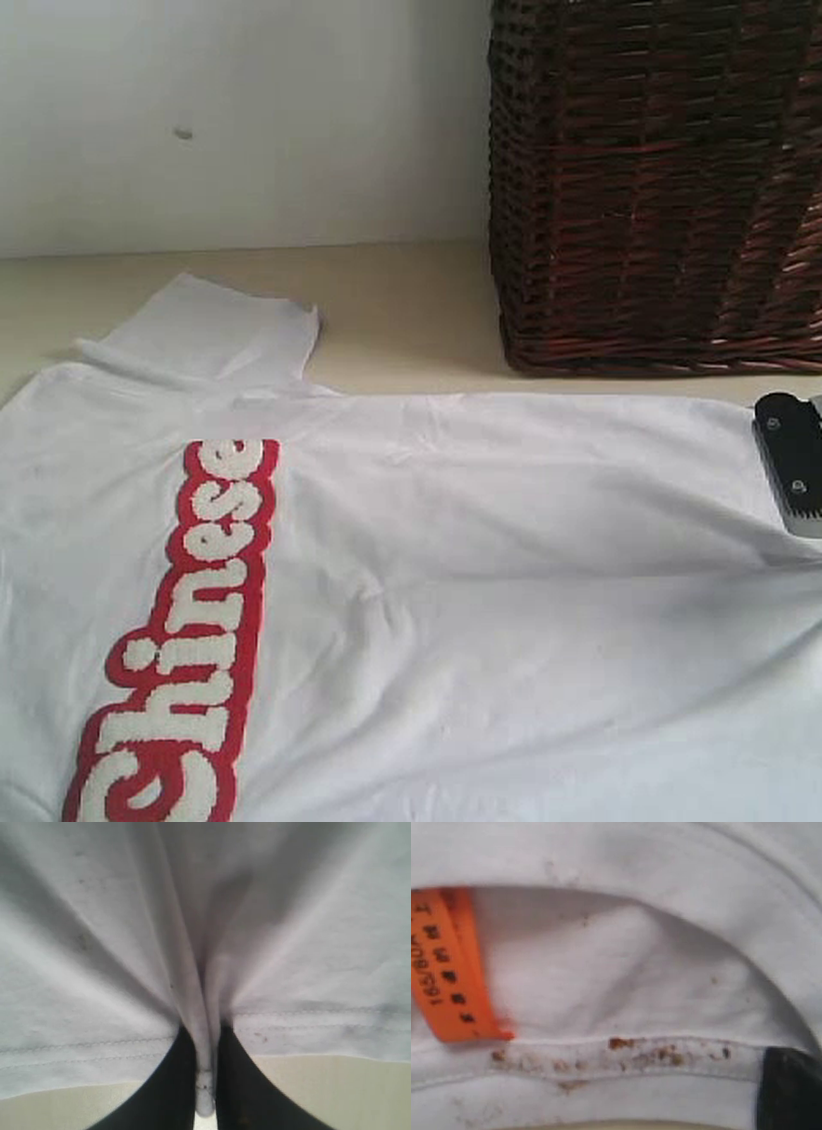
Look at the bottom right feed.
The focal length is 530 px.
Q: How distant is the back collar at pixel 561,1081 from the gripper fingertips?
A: It's 0.004m.
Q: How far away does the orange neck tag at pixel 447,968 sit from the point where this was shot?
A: Roughly 0.102m from the viewpoint.
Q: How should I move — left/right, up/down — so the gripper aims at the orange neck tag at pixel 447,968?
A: 0.021m left and 0.031m up, then it's aligned.
